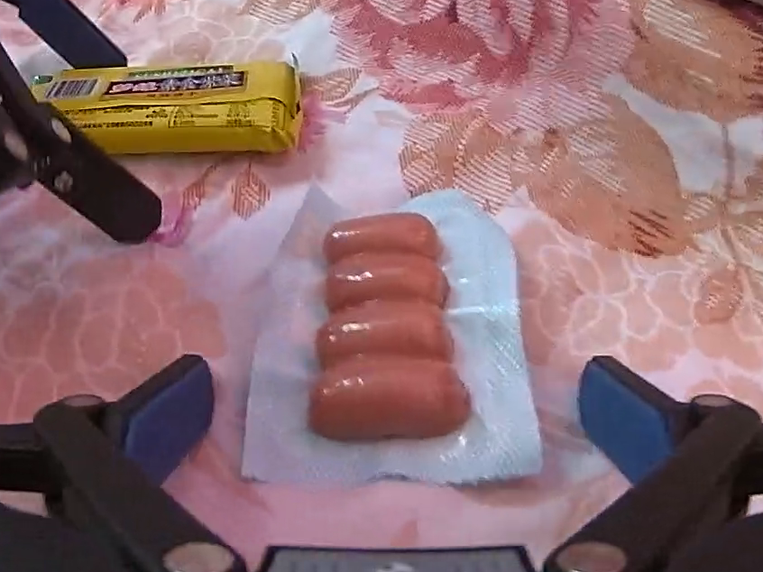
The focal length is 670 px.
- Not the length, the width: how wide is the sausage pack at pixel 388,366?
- I'd estimate 2.5 in.
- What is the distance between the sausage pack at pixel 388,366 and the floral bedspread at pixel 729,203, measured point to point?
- Just about 4.9 in.
